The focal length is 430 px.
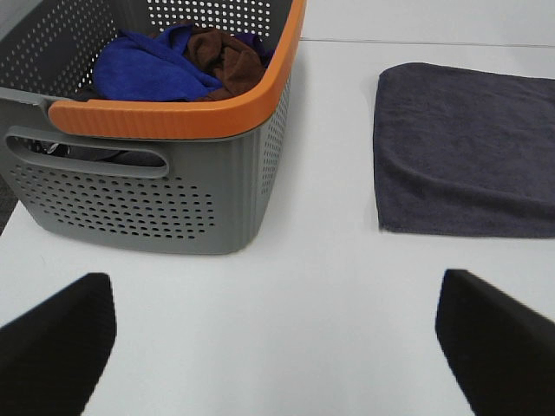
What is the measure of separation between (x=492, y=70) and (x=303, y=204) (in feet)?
1.354

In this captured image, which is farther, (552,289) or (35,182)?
(552,289)

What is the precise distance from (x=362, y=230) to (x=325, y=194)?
61mm

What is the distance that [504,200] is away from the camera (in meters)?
0.470

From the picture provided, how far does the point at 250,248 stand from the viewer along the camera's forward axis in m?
0.431

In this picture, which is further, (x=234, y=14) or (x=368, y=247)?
(x=234, y=14)

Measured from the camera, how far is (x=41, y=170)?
33.6cm

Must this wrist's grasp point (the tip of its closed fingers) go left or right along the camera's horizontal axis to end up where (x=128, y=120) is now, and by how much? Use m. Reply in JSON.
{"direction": "left", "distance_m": 0.092}

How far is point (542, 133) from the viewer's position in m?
0.563

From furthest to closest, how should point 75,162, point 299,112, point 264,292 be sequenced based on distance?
point 299,112
point 264,292
point 75,162

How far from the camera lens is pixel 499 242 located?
1.471 ft

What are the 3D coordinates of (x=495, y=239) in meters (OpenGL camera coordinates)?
(0.230, -0.053, -0.451)

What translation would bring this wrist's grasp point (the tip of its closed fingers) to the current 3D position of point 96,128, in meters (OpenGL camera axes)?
(-0.115, 0.071, -0.156)

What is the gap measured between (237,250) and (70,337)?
328mm

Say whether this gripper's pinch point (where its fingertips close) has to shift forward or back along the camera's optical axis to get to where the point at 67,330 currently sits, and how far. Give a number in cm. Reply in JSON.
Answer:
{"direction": "back", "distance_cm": 2.6}

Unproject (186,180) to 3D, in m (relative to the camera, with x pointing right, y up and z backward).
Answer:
(-0.069, 0.007, -0.326)

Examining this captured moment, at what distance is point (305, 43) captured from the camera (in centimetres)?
70.3

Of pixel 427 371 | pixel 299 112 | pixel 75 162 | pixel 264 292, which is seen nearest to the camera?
pixel 75 162

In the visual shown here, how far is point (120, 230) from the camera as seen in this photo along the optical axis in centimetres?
38.8

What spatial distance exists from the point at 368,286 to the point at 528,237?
18.8cm

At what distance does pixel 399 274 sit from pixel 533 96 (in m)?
0.388

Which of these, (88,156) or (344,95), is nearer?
(88,156)

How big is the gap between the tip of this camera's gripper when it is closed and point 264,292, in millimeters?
286

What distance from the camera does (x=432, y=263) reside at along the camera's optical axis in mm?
428

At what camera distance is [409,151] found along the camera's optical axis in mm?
532

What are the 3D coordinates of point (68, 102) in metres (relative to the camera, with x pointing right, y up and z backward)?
(-0.129, 0.054, -0.270)

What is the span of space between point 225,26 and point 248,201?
0.340 meters
